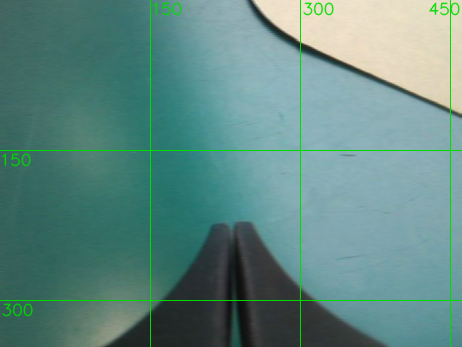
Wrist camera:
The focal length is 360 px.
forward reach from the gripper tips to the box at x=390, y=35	0.174 metres
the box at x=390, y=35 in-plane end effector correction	right 0.118 metres, up 0.061 metres
